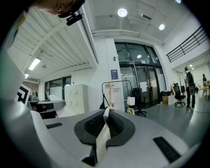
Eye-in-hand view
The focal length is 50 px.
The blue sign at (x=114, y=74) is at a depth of 2.20 m.
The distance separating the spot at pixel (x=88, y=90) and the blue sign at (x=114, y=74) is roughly 1.37 m.
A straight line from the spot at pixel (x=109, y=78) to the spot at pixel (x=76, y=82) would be 1.62 m long.
